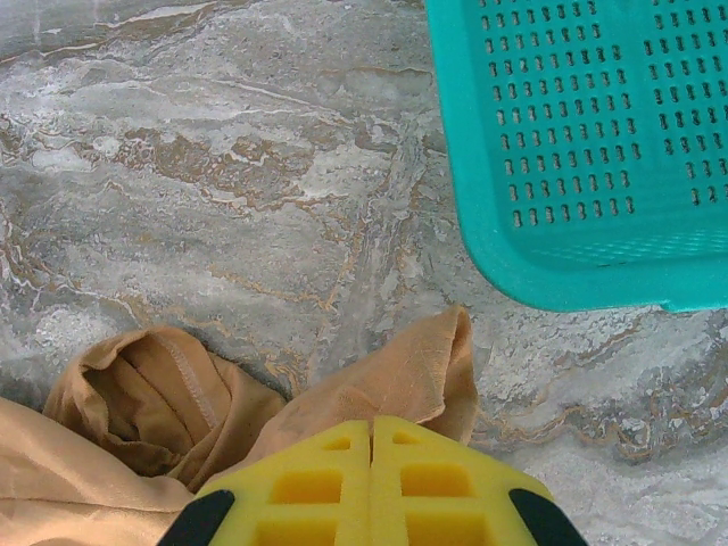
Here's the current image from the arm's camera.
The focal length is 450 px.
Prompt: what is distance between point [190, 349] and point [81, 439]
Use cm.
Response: 6.4 cm

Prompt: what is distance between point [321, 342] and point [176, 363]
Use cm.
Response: 7.9 cm

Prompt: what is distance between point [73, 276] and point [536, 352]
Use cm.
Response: 27.2 cm

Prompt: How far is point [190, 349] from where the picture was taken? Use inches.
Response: 9.5 in

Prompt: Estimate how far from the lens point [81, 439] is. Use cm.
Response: 21.3 cm

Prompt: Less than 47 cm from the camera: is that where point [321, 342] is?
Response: Yes

